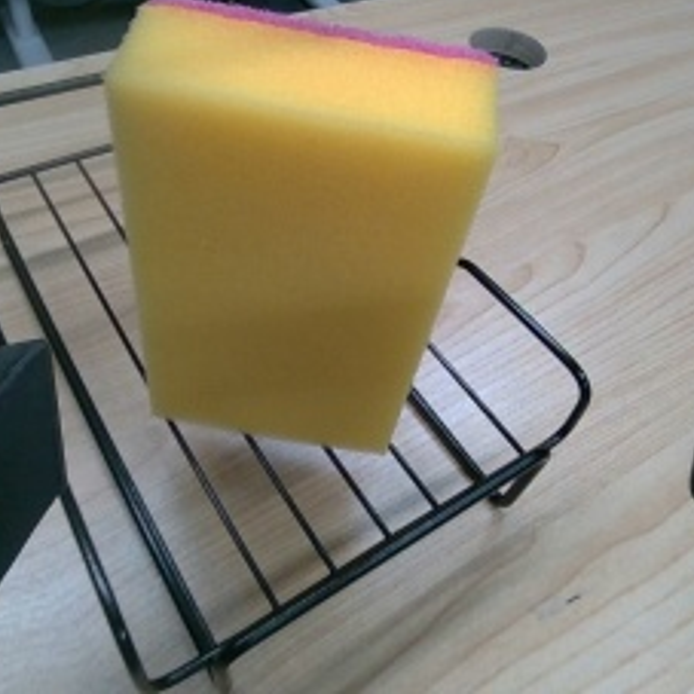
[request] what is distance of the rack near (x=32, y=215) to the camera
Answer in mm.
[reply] ~287 millimetres
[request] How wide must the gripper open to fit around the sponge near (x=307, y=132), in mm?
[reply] ~67 millimetres
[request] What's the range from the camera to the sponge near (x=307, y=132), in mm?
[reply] ~114 millimetres
